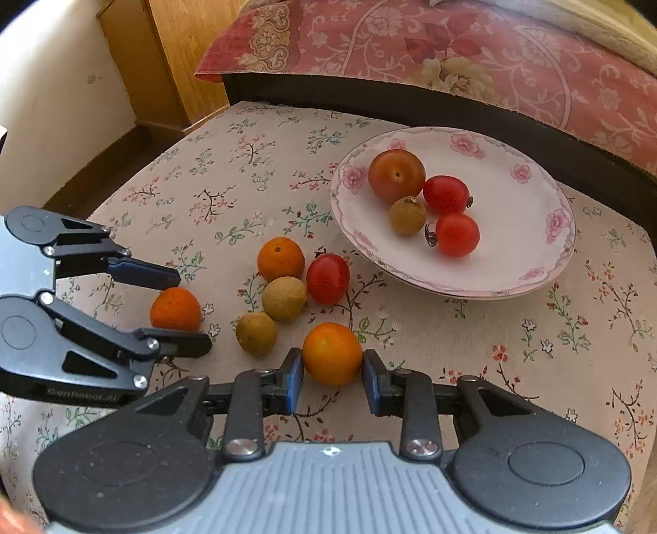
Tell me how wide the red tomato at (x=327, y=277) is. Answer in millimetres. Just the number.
26
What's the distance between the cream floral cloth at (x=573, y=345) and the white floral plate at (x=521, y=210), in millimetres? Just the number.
112
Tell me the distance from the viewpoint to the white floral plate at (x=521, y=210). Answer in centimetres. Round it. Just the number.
20
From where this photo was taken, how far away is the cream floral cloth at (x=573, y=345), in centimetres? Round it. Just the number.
15
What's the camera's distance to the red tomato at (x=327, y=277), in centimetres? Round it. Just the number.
18
